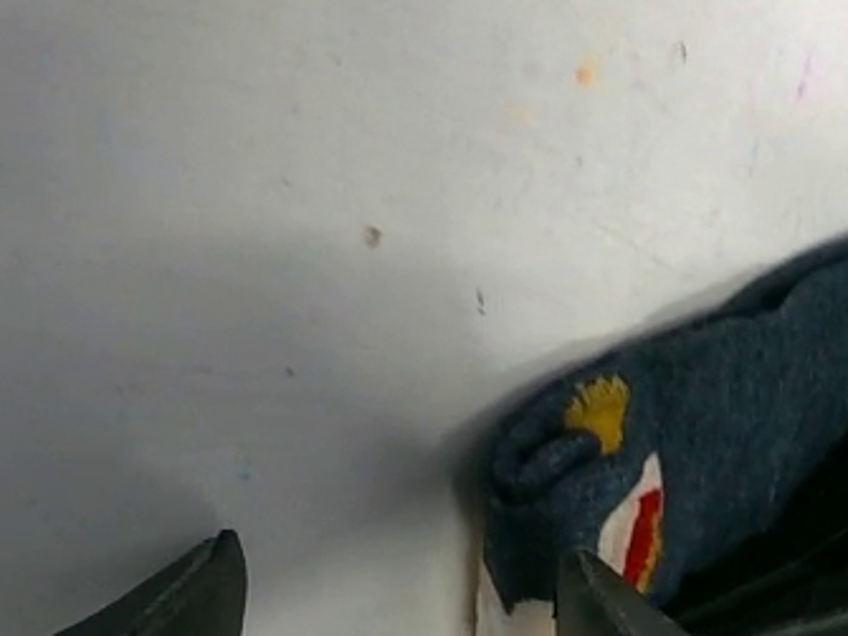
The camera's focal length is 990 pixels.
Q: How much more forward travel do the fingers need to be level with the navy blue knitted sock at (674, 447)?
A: around 43 millimetres
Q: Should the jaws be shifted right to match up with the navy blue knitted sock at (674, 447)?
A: yes
